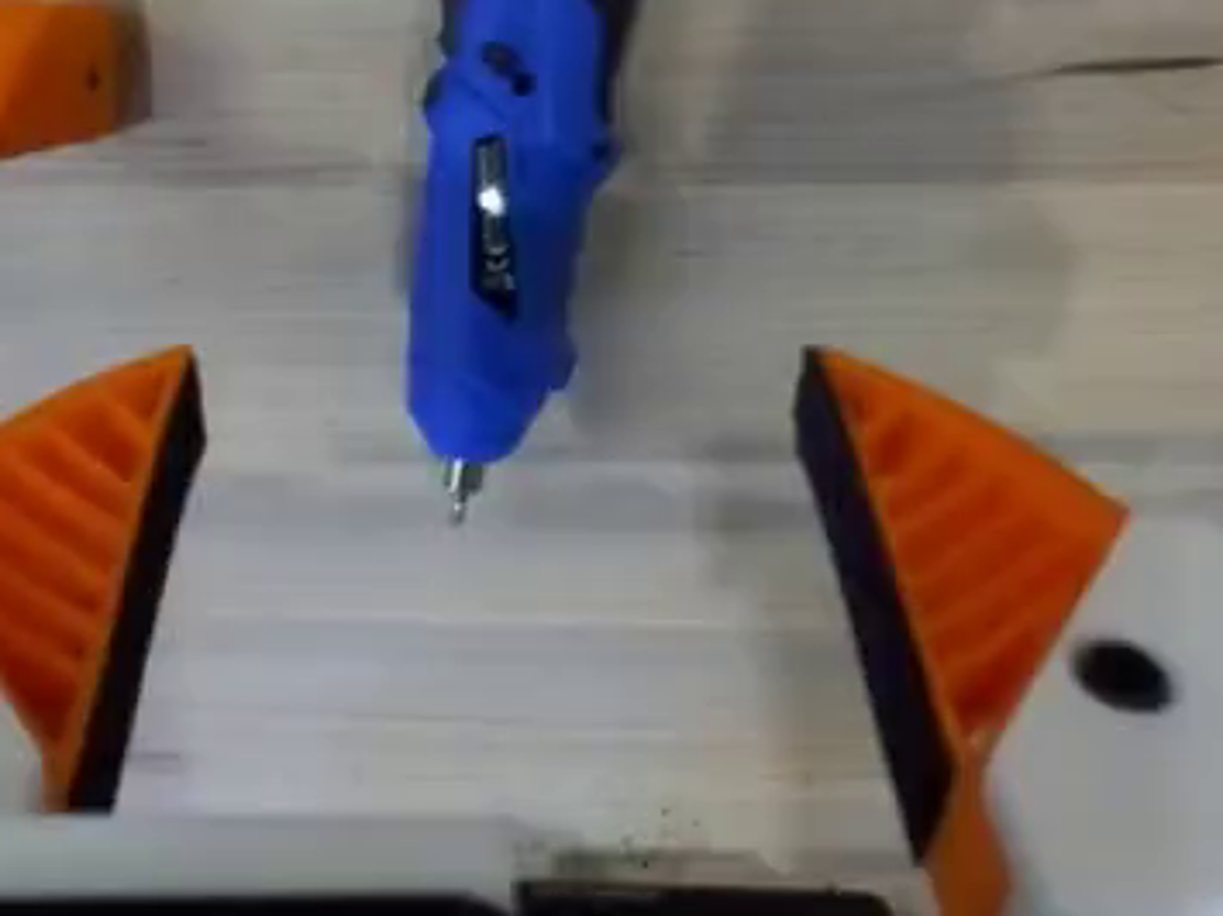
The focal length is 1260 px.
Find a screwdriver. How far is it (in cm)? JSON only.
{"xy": [525, 67], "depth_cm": 33.4}
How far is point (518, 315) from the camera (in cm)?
34.7
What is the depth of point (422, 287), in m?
0.354
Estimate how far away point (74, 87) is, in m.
0.344
